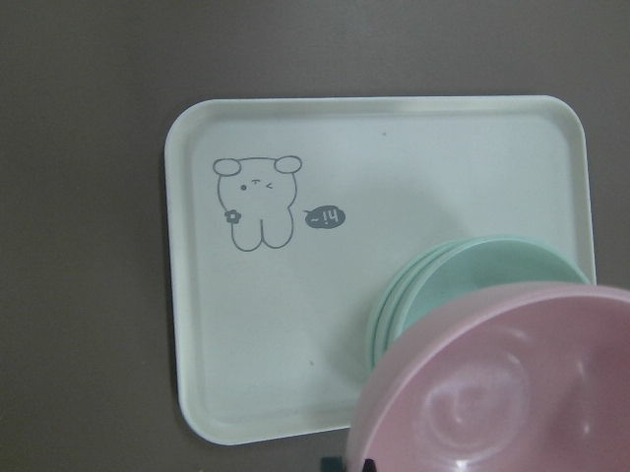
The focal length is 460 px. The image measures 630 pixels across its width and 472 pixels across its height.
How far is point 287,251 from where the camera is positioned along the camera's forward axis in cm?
31.4

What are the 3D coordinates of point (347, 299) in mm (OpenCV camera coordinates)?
(23, 43, 321)

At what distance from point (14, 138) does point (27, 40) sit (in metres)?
0.062

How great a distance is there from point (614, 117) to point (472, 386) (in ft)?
0.951

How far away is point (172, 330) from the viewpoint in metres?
0.298

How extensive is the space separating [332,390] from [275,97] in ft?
0.677

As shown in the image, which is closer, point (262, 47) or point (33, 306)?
point (33, 306)

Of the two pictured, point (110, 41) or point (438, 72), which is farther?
point (438, 72)

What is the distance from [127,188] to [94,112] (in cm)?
5.2

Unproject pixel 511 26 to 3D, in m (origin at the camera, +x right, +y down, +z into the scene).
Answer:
(0.151, -0.164, 0.352)

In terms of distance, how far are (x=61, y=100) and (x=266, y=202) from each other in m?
0.143

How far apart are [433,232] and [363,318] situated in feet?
0.265

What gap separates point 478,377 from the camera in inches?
7.91

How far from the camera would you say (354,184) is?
32.4cm

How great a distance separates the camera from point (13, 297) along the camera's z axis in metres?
0.281

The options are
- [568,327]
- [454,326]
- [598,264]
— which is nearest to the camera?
[454,326]

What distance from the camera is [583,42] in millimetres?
364

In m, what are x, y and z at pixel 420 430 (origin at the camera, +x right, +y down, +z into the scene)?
(0.045, 0.082, 0.197)

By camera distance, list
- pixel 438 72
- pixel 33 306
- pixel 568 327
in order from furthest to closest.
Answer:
pixel 438 72 → pixel 33 306 → pixel 568 327

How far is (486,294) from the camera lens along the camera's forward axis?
0.185 meters

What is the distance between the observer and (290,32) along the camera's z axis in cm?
31.9

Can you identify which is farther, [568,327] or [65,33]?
[65,33]

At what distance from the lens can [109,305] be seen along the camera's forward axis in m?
0.291
